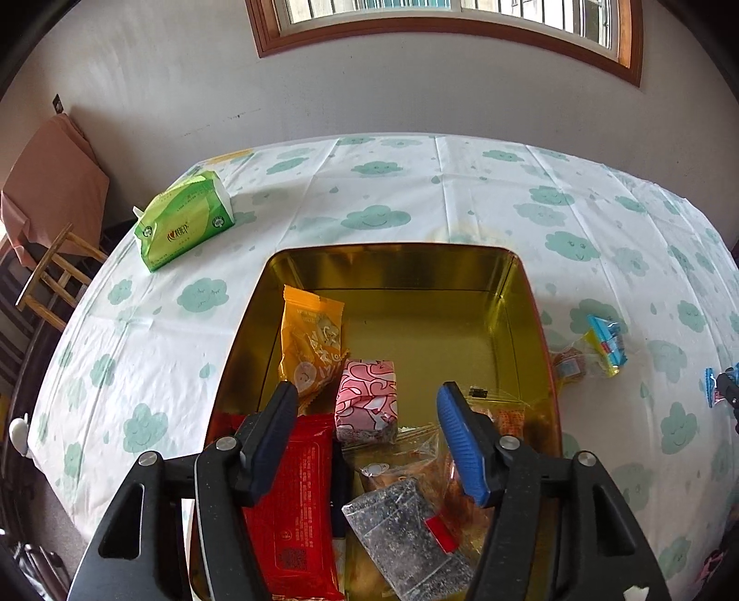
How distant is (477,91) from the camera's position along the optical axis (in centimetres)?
75.2

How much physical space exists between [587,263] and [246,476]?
0.314 meters

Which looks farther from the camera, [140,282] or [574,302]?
[140,282]

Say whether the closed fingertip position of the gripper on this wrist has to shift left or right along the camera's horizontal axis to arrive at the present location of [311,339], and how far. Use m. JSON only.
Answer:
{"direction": "left", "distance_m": 0.031}

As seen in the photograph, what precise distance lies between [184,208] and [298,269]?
20.5cm

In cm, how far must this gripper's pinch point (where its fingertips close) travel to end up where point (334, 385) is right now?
4.3

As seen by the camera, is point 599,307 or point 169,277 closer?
point 599,307

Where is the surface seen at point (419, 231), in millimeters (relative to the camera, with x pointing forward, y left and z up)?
(266, -50, 80)

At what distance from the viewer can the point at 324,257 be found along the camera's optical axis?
19.8 centimetres

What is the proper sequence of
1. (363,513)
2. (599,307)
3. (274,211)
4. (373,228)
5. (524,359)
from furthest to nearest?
1. (274,211)
2. (373,228)
3. (599,307)
4. (524,359)
5. (363,513)

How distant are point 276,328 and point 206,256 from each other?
0.163 metres

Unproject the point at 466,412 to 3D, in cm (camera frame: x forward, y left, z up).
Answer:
(9.0, -3.4, -3.4)

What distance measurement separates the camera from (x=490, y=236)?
25.3cm

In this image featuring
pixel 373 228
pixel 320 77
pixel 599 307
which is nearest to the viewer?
pixel 599 307

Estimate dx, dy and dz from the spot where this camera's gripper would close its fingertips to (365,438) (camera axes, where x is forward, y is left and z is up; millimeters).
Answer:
(4, 1, -28)

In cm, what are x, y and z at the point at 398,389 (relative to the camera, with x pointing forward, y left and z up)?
(18.1, -2.0, -4.9)

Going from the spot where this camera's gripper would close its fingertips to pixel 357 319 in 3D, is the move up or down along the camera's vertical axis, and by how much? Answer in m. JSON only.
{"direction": "up", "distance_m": 0.031}

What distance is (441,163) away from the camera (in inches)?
13.66

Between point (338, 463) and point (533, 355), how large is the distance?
0.126m

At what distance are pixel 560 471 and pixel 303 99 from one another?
128.2 cm

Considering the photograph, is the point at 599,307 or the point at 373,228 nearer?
the point at 599,307

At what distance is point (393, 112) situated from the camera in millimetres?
896

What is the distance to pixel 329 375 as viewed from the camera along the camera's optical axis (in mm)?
162

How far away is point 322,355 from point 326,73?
114.8 centimetres

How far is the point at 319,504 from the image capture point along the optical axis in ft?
0.388

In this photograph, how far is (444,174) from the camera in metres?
0.326

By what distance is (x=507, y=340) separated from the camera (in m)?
0.188
